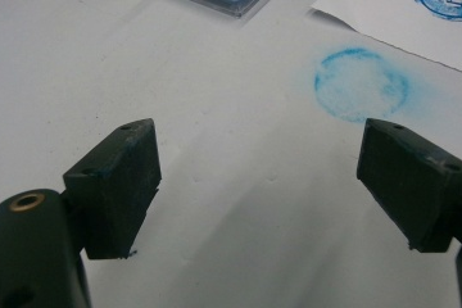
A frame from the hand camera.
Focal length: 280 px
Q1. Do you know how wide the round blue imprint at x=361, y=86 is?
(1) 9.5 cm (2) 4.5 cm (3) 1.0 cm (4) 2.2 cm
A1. (2)

